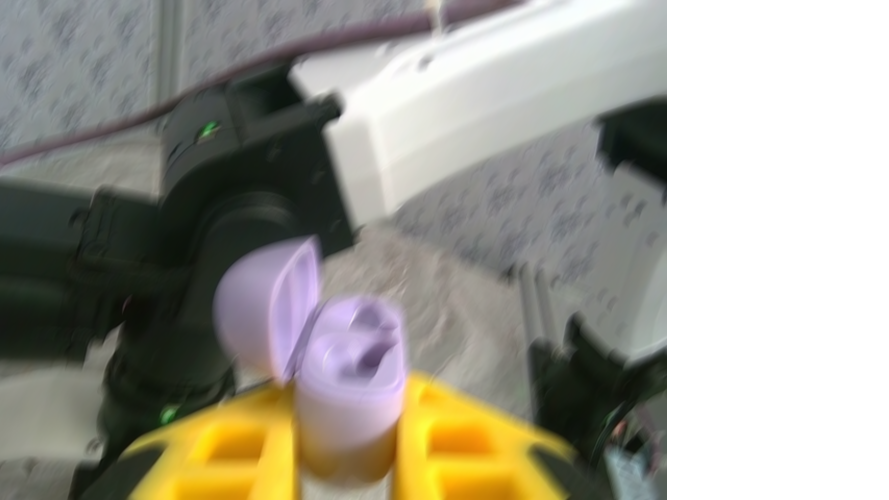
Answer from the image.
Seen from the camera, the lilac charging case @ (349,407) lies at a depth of 67 mm.
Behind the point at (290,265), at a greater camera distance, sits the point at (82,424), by 122 mm.
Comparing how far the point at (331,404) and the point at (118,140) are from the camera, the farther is the point at (118,140).
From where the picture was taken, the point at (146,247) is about 159 mm away.
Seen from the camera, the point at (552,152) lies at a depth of 641 mm.
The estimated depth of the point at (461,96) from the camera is 150 mm.
